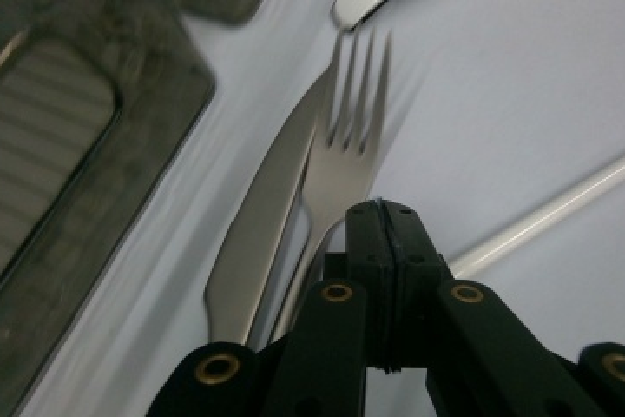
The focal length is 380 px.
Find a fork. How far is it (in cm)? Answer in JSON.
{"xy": [341, 160], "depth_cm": 13.5}
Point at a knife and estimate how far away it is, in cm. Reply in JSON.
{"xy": [243, 263], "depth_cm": 12.6}
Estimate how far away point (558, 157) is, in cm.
12.8
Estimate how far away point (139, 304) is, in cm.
12.8
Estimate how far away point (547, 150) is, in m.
0.129
